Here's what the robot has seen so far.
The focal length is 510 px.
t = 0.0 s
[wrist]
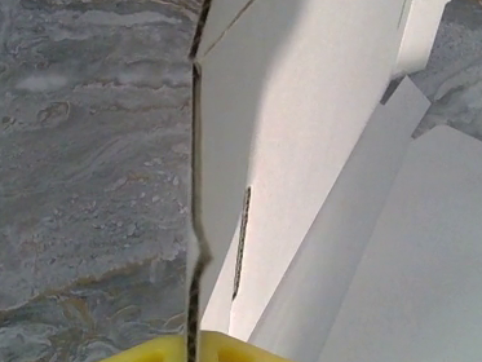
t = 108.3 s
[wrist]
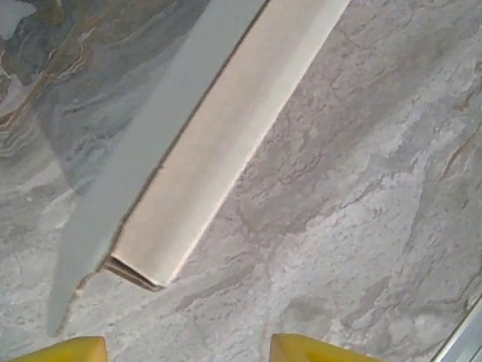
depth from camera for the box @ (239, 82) 0.124 m
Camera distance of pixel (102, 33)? 0.245 m
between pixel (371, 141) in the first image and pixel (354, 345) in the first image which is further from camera pixel (371, 141) in the first image
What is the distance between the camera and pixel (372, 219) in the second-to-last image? 0.290 m
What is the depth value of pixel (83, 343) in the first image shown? 0.251 m
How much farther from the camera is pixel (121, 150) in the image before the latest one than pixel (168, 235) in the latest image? 0.179 m
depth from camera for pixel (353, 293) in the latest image 0.286 m
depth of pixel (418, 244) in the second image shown 0.296 m
